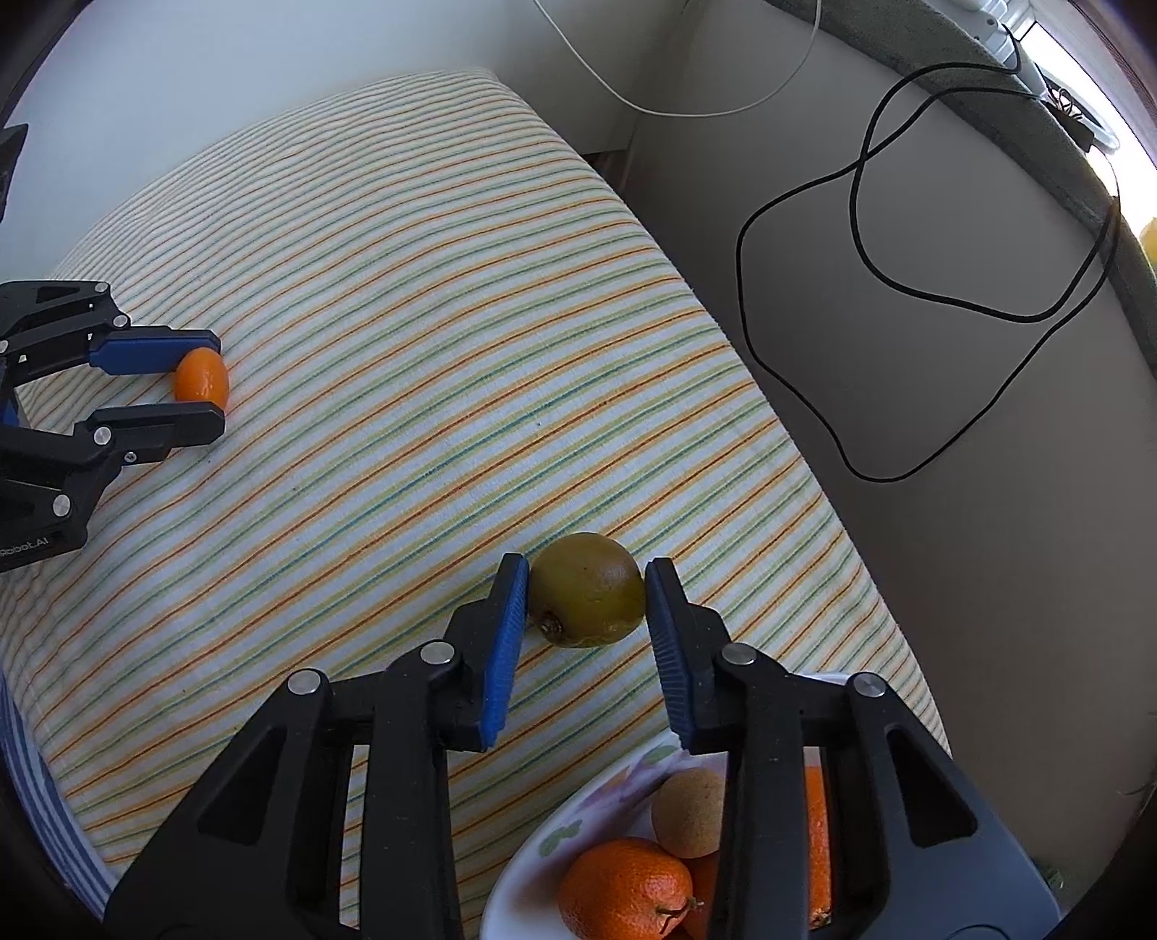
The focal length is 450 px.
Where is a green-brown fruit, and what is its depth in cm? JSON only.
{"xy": [590, 590], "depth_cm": 11.0}
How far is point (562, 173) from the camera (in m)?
0.191
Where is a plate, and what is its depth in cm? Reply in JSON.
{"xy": [579, 818], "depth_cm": 8.7}
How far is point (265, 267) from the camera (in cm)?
14.4
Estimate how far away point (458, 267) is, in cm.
16.0
